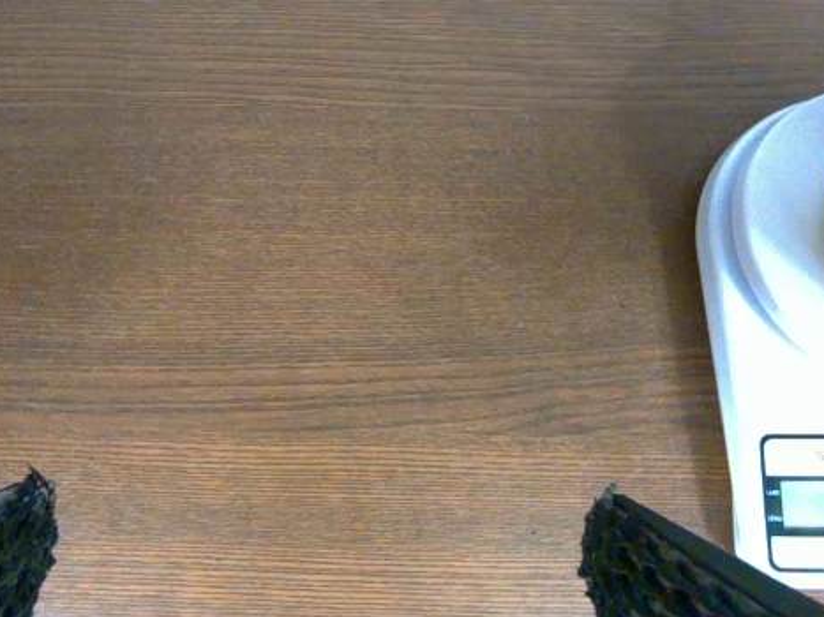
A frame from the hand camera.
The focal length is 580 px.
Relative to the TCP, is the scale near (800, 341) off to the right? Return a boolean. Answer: true
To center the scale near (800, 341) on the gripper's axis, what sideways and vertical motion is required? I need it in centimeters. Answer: 20.0 centimeters to the right, 4.2 centimeters down
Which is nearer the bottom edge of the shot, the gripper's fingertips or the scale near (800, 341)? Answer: the gripper's fingertips
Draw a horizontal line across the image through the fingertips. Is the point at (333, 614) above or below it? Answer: below
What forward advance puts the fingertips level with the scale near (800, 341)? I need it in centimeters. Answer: 14.2 centimeters
